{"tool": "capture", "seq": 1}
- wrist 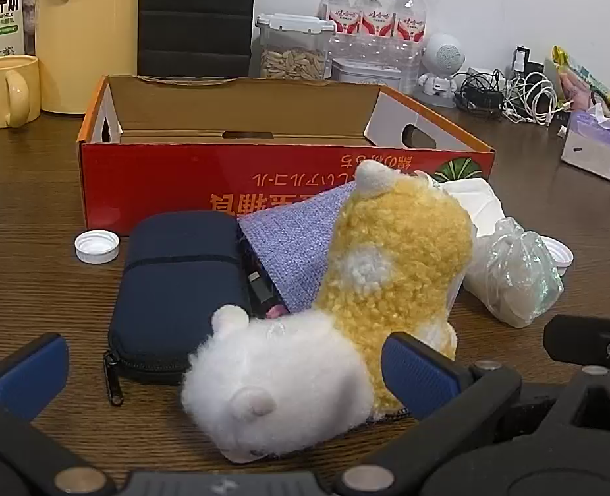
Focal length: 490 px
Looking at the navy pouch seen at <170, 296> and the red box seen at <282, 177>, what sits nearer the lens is the navy pouch.
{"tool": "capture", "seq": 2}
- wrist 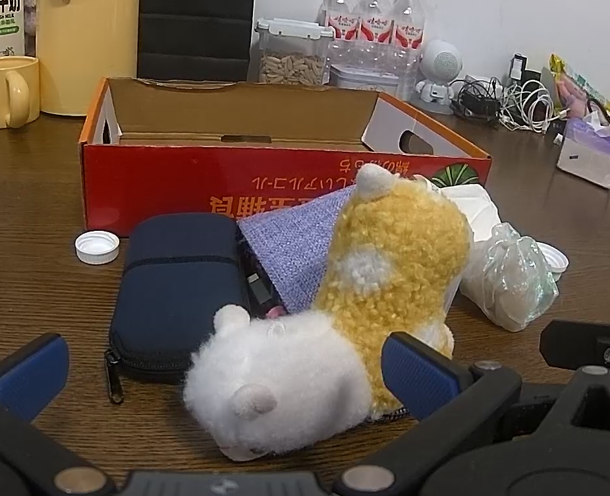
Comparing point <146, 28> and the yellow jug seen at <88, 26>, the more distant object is point <146, 28>.
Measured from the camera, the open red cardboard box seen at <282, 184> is 346 mm away.
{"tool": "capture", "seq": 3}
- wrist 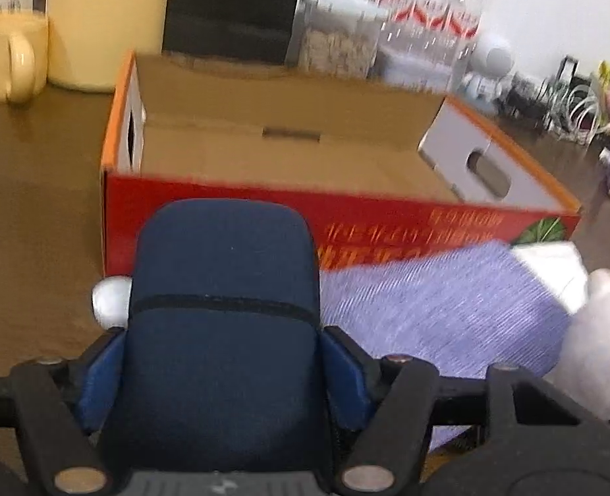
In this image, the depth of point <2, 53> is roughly 378 mm.
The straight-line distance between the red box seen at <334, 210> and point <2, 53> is 363 mm.
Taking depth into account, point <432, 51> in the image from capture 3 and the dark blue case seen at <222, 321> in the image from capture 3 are 719 mm apart.
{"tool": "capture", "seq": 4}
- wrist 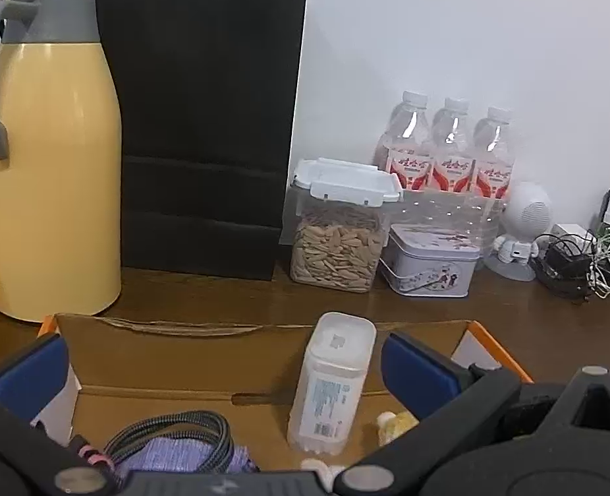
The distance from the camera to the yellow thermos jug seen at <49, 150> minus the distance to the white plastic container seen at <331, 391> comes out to 50 mm.
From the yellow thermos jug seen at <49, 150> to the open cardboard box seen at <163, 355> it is 187 mm.
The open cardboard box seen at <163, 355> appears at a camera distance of 337 mm.
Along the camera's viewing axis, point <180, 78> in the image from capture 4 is 479 mm out.
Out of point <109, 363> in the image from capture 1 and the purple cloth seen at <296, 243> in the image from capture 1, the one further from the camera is the purple cloth seen at <296, 243> in the image from capture 1.
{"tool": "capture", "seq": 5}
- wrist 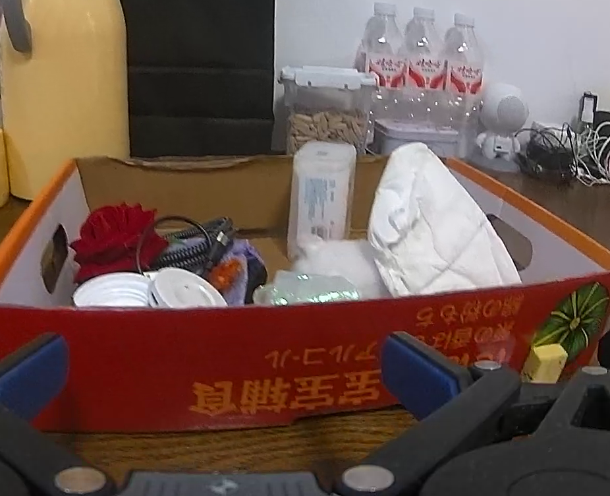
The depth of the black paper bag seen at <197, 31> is 537 mm.
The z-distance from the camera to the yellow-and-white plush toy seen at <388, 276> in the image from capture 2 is 188 mm.
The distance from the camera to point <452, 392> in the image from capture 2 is 108 mm.
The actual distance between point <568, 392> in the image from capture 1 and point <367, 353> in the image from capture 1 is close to 110 mm.
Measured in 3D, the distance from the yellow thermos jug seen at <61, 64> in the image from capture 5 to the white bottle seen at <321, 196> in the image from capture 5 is 279 mm.
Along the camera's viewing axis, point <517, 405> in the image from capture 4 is 91 mm out.
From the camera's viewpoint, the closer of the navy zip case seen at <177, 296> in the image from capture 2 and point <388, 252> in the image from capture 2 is point <388, 252> in the image from capture 2.
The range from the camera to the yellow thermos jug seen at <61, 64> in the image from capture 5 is 399 mm.
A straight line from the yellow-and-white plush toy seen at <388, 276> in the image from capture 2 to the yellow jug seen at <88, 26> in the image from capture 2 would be 516 mm long.
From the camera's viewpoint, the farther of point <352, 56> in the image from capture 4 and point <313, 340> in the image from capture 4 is point <352, 56> in the image from capture 4.
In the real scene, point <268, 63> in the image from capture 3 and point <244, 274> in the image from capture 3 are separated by 553 mm, point to point.
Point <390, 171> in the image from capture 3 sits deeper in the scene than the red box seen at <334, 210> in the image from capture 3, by 215 mm.
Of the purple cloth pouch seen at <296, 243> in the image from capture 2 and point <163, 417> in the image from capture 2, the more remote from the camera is the purple cloth pouch seen at <296, 243> in the image from capture 2.
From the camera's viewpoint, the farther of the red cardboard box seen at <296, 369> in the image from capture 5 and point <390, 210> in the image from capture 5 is point <390, 210> in the image from capture 5.
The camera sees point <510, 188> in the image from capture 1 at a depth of 531 mm.
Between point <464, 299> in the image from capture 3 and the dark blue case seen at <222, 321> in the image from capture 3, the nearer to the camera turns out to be the dark blue case seen at <222, 321> in the image from capture 3.
